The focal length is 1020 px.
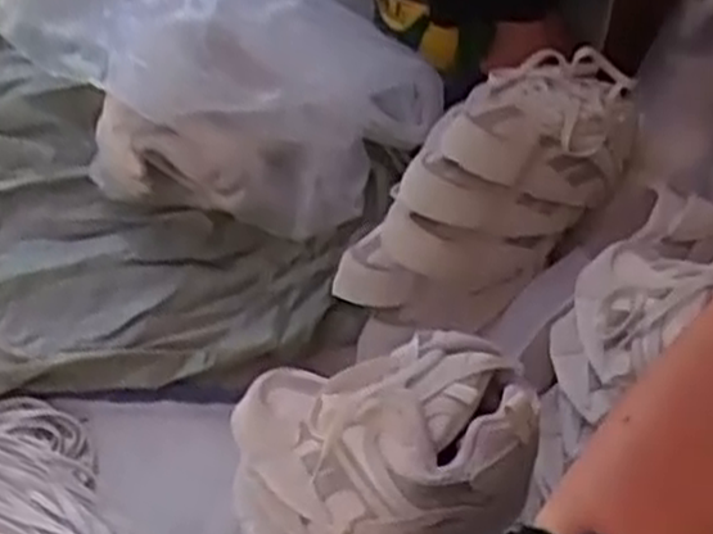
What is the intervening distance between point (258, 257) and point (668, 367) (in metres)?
0.825

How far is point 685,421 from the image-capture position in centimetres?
30.3

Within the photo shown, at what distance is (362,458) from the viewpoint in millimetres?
580

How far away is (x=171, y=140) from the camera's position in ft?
3.584

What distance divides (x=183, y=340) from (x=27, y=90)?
0.461 metres

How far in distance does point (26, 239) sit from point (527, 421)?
2.482 ft

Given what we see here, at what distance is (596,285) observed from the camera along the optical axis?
71.8 centimetres

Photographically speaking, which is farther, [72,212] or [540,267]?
[72,212]

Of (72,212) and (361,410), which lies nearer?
(361,410)

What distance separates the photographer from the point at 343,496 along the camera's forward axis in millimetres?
589

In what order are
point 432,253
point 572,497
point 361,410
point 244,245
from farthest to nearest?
point 244,245
point 432,253
point 361,410
point 572,497

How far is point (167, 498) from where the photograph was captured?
0.904 metres

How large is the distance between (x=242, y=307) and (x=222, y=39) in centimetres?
28.8

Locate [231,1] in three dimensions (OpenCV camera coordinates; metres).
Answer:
(-0.135, -0.292, 1.186)

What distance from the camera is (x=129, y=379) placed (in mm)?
999

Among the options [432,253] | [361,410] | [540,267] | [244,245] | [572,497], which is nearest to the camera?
[572,497]

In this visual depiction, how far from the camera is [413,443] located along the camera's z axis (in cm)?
55.6

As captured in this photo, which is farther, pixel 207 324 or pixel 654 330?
pixel 207 324

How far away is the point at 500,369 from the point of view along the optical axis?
616 millimetres

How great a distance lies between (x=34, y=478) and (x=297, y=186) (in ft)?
1.348

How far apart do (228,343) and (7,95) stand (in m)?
0.518

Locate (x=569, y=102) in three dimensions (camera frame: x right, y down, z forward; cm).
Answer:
(19.6, -15.1, 93.0)

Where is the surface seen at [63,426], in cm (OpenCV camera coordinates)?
(-26.6, 14.8, 96.3)
